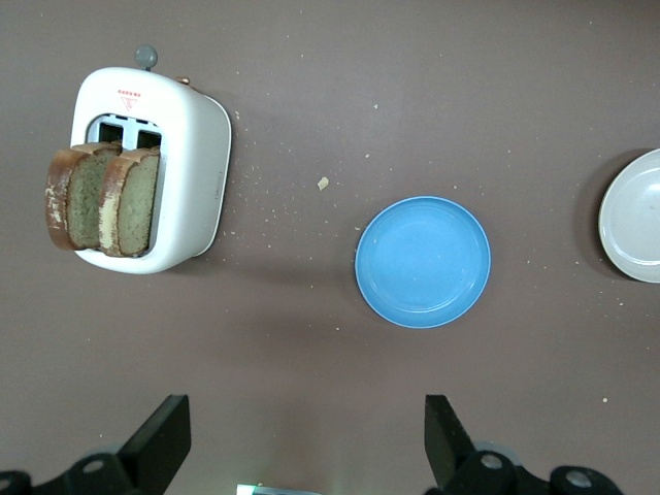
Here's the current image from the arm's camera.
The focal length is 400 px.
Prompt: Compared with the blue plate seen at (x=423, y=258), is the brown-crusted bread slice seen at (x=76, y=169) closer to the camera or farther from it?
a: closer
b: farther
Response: a

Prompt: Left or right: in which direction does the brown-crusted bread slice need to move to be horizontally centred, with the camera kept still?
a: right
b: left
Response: a

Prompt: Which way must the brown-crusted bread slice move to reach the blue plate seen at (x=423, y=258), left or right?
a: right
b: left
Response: a

